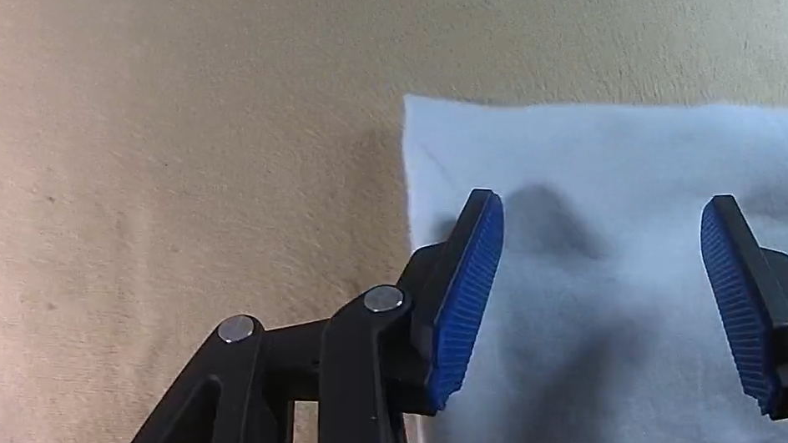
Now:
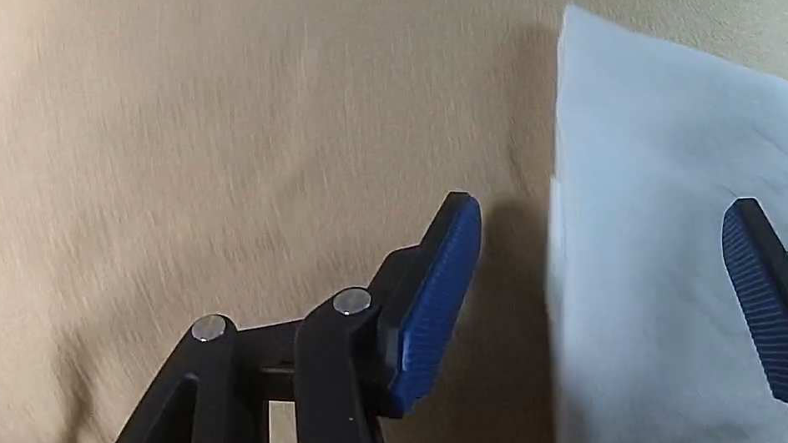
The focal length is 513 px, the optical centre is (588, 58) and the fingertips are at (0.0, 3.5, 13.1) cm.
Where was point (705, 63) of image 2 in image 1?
[614, 113]
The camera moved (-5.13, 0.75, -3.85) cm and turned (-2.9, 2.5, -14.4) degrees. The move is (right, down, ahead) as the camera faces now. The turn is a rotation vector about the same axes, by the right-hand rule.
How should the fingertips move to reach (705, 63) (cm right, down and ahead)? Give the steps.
In image 1: (614, 113)
Lens distortion: small
Without the rotation = (614, 113) rotated by (2.9, -2.5, 14.4) degrees = (581, 89)
Parallax in x = 581 − 705 = -124 px
Pixels from centre = 581 − 588 = -7 px
Depth = (focal length × move right − pixels from centre × move ahead) ÷ parallax = (513 × (-5.13) − (-7) × (-3.85)) ÷ (-124) = (-2631.69 − 26.95) ÷ (-124) = -2658.64 ÷ (-124) = 21.4 cm
Right of the camera = (x − centre x) × depth ÷ focal length = (705 − 588) × 21.4 ÷ 513 = 4.9 cm
Down from the camera = (y − centre y) × depth ÷ focal length = (63 − 58) × 21.4 ÷ 513 = 0.2 cm
Offset = (right, down, depth) − fingertips = (4.9, 0.2, 21.4) − (0.0, 3.5, 13.1) = (4.9, -3.3, 8.3) cm
Between the fingers? no
